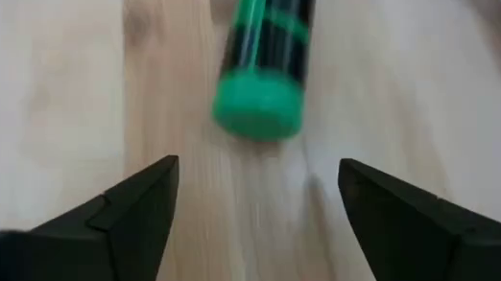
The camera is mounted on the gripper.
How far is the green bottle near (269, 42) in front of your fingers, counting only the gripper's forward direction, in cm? About 2.0cm along the axis.
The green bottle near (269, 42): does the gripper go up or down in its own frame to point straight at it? Move the gripper up.
